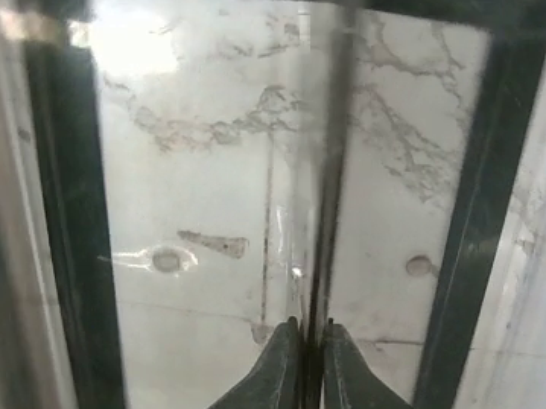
How far from the camera would you say point (161, 332) is, in millimetres? A rough figure will do.
Answer:
194
Can you tell how far point (291, 110) is from the camera, in millimetres? A rough figure will do.
Answer:
164
Depth to point (479, 53), please. Answer in millimetres. A rough figure will do.
Answer:
159
Say the depth of point (450, 93). Answer in millimetres. A rough figure will do.
Answer:
164
how far away is point (262, 84) from the camera in this shot
Answer in millimetres. A rough figure will do.
Answer:
161
